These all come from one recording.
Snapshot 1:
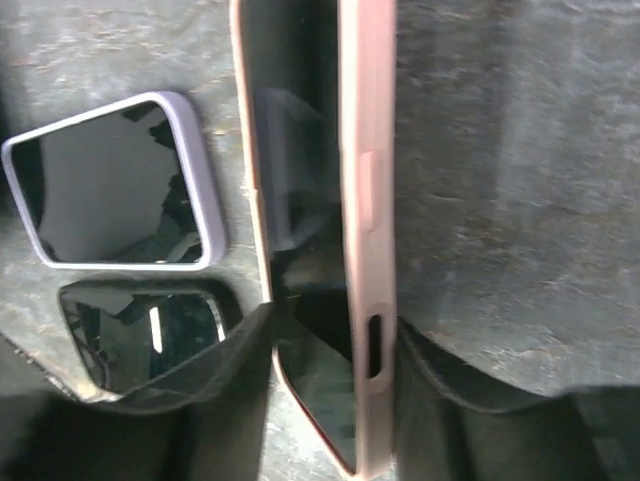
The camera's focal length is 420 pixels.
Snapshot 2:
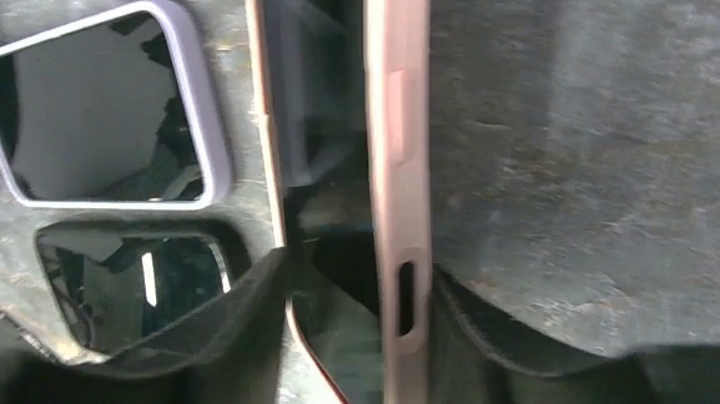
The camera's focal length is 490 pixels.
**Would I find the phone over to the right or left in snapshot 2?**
Left

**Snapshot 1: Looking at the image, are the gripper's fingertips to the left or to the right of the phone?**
Right

